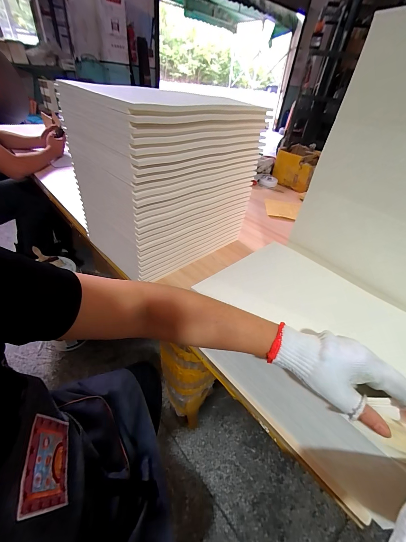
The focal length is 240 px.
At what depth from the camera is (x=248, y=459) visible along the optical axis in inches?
39.66

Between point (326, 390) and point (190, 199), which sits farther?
point (190, 199)

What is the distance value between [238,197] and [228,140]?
0.591ft

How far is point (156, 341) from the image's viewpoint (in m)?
1.361

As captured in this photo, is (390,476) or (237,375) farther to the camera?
(237,375)

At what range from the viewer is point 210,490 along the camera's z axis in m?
0.926

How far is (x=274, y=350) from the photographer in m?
0.286

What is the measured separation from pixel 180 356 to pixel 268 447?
0.771 meters

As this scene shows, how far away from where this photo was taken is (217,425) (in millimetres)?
1100

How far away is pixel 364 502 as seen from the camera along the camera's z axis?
0.994 feet

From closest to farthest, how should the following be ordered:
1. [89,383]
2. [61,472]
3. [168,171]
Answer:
1. [61,472]
2. [168,171]
3. [89,383]

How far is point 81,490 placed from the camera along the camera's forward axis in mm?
292

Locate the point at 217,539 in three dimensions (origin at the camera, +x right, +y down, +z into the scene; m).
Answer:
(0.052, 0.934, 0.830)

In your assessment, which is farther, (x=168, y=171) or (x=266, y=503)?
(x=266, y=503)

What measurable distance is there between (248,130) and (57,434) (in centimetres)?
62.8

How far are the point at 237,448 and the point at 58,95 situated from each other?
4.329ft

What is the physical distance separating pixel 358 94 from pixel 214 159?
0.864ft

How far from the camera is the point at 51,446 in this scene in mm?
263

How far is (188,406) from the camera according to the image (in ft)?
2.858

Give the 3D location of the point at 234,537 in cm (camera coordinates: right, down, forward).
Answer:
(11.2, 93.4, 83.8)

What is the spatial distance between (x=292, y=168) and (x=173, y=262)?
0.907m

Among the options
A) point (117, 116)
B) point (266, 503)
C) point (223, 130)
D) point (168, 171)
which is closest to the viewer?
point (117, 116)

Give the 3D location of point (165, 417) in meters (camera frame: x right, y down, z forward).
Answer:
(-0.173, 0.671, 1.093)
